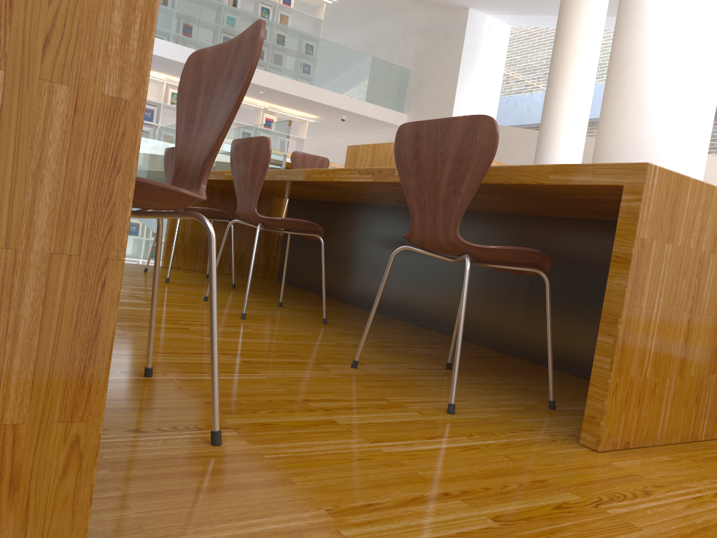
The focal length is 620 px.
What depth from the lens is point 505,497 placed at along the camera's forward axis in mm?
968

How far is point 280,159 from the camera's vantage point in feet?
14.4

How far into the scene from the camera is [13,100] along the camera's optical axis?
504mm

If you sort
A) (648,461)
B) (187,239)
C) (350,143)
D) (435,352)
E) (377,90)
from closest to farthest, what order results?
(648,461) < (435,352) < (187,239) < (377,90) < (350,143)

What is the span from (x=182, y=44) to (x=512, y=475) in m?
8.49

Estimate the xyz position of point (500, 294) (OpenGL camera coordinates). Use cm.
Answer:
(58, -10, -252)

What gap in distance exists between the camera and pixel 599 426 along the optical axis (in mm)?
1293

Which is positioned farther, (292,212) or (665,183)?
(292,212)

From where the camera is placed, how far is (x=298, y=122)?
11067mm

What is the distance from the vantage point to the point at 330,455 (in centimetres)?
103

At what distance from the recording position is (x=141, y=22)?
55 cm

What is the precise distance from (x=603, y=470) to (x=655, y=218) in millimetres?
523

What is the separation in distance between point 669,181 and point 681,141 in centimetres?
124

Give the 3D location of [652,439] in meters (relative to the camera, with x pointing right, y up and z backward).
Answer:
(0.66, -0.38, -1.40)

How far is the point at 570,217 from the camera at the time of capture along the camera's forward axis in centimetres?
226

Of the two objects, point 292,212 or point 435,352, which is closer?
point 435,352

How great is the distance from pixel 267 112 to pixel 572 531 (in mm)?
10202

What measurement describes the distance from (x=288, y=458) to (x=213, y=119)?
0.59 m

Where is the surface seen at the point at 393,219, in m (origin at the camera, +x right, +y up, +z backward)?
(0.18, 0.25, -3.17)

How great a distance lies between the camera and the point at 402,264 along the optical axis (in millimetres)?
3064

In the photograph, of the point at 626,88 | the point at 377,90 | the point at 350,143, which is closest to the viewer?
the point at 626,88

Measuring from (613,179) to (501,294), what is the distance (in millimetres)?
1228

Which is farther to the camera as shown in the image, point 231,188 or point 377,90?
point 377,90
